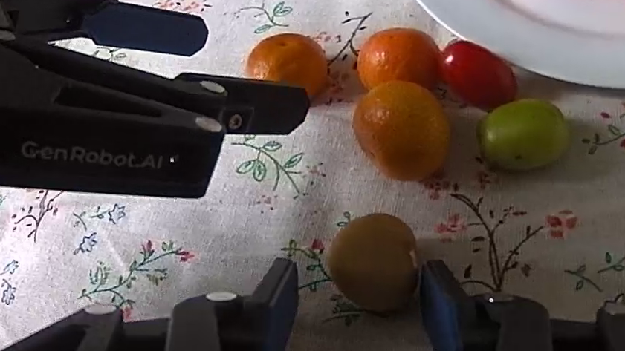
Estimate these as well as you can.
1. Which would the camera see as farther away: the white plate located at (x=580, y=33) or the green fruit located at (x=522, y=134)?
white plate
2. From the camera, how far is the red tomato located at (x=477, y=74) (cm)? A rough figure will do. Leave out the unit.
19
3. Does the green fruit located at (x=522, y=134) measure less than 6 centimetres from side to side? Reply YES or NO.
YES
